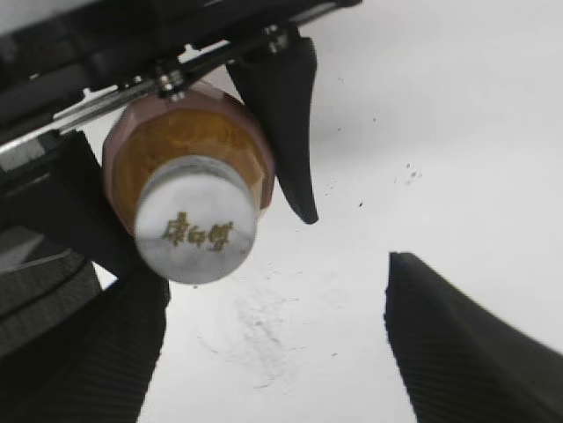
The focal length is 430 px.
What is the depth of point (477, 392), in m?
0.071
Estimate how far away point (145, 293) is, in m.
0.100
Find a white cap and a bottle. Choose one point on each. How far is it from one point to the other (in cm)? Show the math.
White cap: pixel (196, 219), depth ≈ 10.3 cm
Bottle: pixel (188, 162), depth ≈ 10.8 cm
Offset across the image ≈ 1.4 cm
Depth offset = 10.8 - 10.3 = 0.5 cm
Total distance = √(offset across the image² + depth offset²) = √(1.4² + 0.5²) = 1.5 cm
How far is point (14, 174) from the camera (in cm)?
13.0
